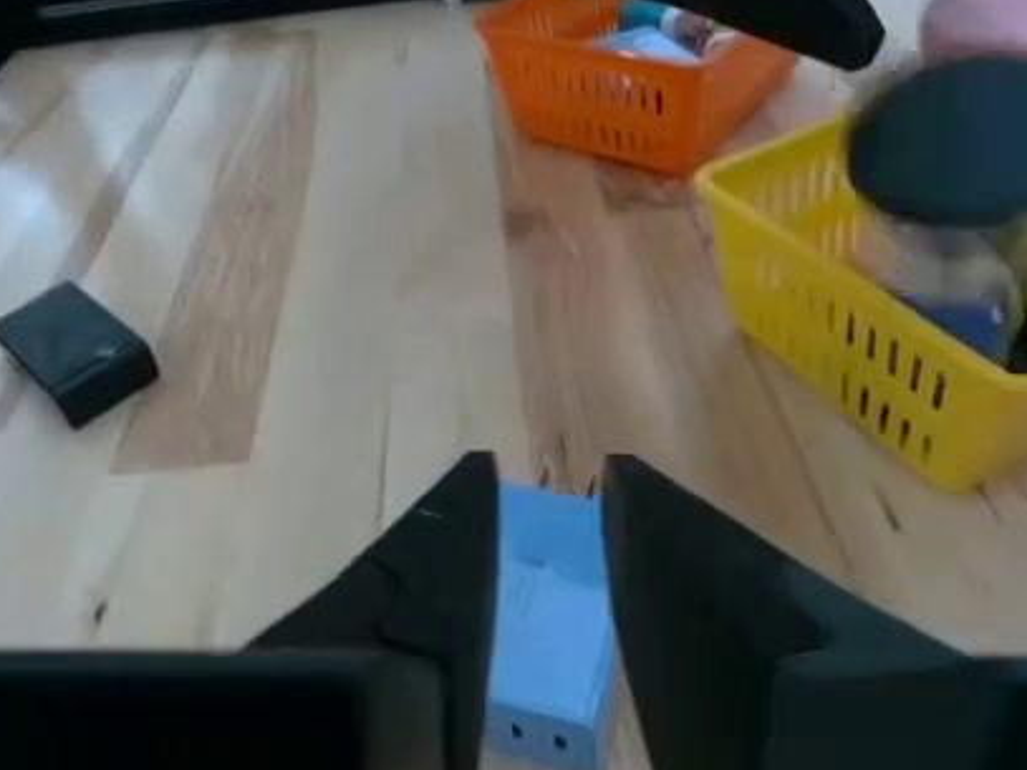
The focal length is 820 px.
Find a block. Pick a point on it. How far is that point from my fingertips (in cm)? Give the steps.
Where the fingertips would meet: pixel (551, 487), depth ≈ 10.9 cm
Block: pixel (71, 344), depth ≈ 28.4 cm
Forward = object depth - fingertip depth = 28.4 - 10.9 = 17.5 cm
Right of the fingertips ≈ -15.0 cm
Down from the fingertips ≈ -2.0 cm
Straight-line distance = √(forward² + right² + down²) = √(17.5² + (-15.0)² + (-2.0)²) = 23.1 cm
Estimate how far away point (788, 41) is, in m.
0.174
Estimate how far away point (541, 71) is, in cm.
35.3
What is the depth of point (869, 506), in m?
0.220
